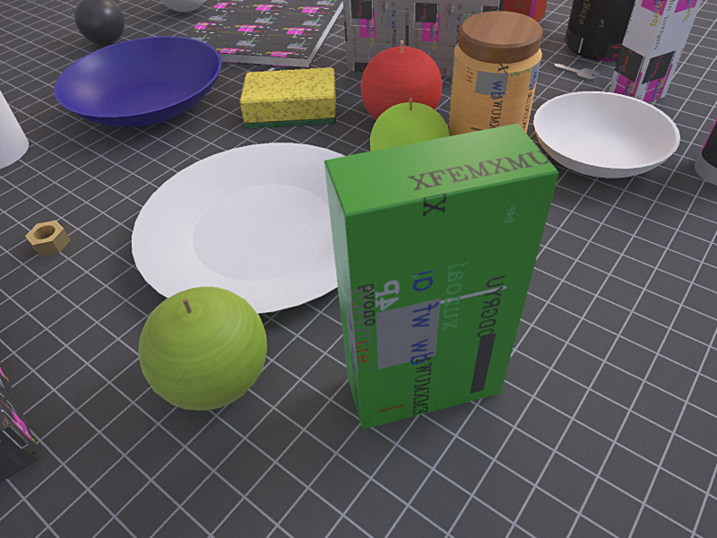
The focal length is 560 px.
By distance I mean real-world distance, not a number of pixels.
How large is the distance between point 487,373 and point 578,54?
0.471 metres

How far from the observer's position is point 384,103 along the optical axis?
514 mm

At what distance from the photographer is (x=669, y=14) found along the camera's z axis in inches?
19.59

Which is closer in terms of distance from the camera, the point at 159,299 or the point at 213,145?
the point at 159,299

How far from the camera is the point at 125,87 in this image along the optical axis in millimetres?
630

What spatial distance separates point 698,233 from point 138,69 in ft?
1.927

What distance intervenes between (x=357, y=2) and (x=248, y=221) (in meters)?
0.278

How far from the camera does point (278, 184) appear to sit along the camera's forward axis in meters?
0.497

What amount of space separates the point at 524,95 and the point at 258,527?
359mm

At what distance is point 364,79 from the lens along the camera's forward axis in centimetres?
52.5

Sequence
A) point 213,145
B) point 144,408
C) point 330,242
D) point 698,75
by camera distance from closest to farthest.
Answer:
point 144,408, point 330,242, point 213,145, point 698,75

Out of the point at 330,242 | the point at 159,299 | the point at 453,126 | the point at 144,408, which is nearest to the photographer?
the point at 144,408

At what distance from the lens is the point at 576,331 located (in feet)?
1.244

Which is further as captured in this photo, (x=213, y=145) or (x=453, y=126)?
(x=213, y=145)

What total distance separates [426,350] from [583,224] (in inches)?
8.95

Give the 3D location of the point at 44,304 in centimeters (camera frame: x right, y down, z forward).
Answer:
(-23.3, 2.6, 41.8)

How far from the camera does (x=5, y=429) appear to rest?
0.305 meters

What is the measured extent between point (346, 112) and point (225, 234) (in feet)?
0.677

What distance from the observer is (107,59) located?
62.9cm

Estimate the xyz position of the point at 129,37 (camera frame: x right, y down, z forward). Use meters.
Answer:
(-0.297, -0.300, 0.730)

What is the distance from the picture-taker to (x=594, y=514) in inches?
11.73

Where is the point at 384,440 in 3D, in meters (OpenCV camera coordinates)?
(0.015, 0.101, 0.332)

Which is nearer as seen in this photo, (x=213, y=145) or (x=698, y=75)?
(x=213, y=145)
